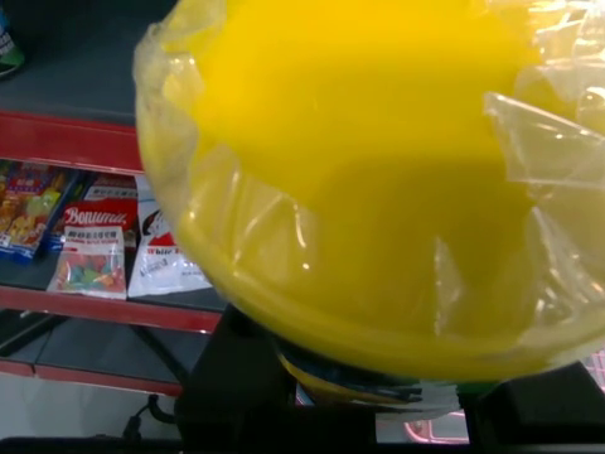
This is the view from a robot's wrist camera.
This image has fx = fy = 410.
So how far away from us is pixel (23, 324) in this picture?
1.077 m
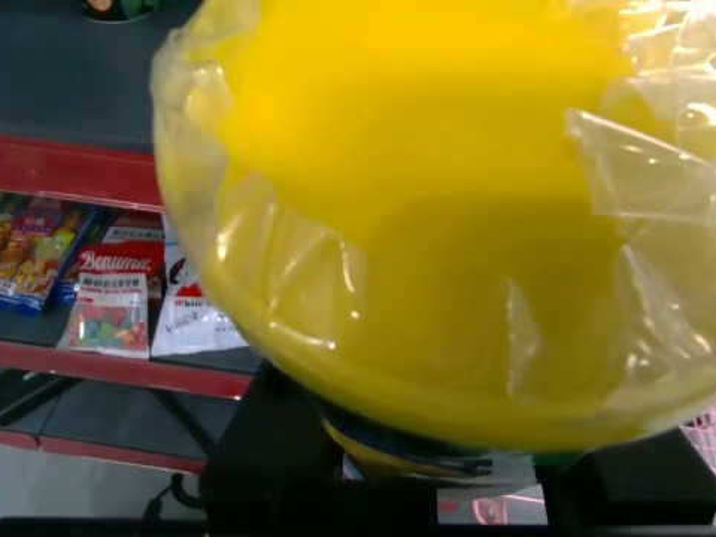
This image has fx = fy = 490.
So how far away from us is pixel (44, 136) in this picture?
0.347 m
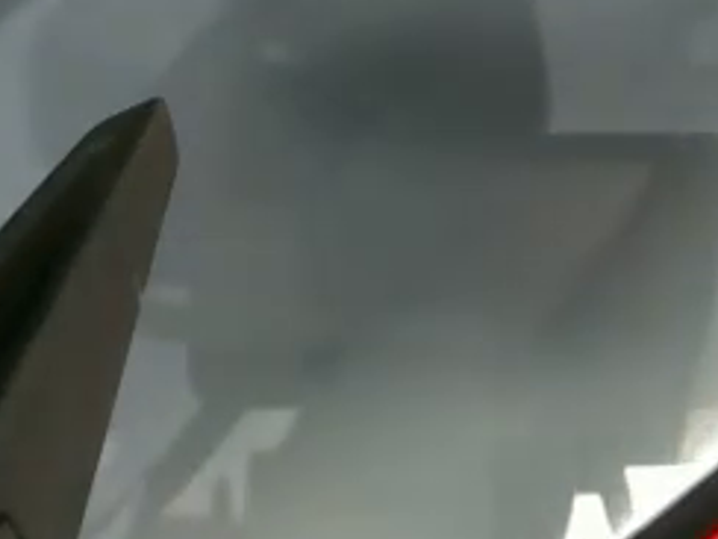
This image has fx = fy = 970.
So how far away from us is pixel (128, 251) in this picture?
0.117 m
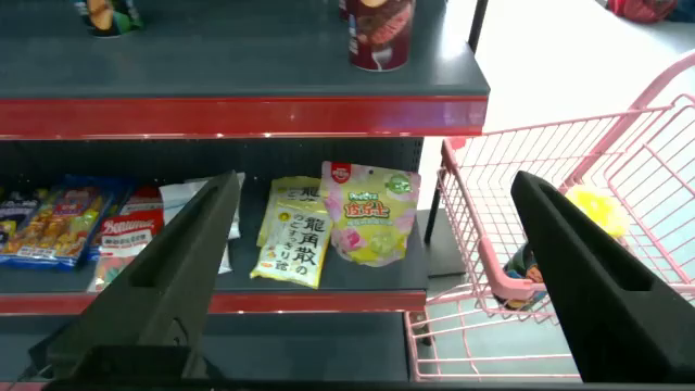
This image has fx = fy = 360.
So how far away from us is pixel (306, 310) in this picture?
0.688 m
